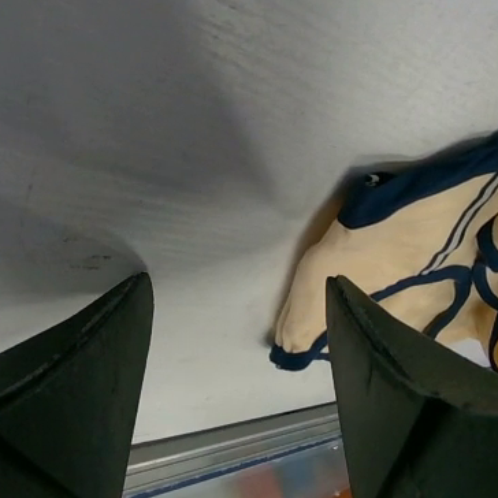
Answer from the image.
the cloth at x=478, y=244 forward distance from tips along the gripper's pointing direction:
2.1 inches
the cloth at x=478, y=244 left-right relation to gripper:
right
